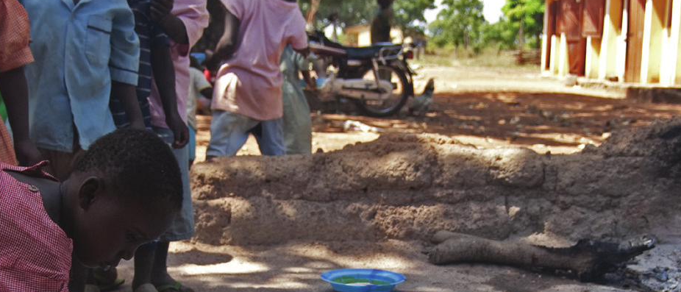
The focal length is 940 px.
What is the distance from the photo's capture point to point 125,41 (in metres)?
3.08

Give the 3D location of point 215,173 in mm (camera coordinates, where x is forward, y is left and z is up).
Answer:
(4390, 591, -128)

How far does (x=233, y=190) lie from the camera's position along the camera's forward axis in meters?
4.42

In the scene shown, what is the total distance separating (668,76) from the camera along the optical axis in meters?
13.7

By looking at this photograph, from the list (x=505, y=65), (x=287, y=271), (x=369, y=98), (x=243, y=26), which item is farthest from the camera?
(x=505, y=65)

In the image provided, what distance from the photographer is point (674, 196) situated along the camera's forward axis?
4.31 meters

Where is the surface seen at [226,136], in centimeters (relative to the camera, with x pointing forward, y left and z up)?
(502, 61, 5)

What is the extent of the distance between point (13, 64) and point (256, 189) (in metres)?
1.89

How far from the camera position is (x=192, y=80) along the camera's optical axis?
5.30 metres

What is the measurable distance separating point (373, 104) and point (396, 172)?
6.16 meters

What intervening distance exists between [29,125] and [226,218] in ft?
5.24

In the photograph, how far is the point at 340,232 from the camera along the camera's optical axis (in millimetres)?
4471

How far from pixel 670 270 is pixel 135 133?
9.44ft

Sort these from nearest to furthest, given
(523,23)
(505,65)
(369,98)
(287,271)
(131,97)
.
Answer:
(131,97) < (287,271) < (369,98) < (505,65) < (523,23)

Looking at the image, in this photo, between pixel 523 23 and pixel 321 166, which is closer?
pixel 321 166

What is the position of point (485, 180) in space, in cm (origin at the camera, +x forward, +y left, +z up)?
(449, -68, -16)

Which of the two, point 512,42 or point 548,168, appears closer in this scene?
point 548,168

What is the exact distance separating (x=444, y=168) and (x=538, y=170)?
0.44 m

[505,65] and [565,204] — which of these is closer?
[565,204]

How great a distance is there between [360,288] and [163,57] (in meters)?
1.16

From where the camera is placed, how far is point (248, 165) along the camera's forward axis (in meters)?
4.44

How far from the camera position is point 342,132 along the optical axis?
8.81 meters

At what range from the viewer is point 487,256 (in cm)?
418
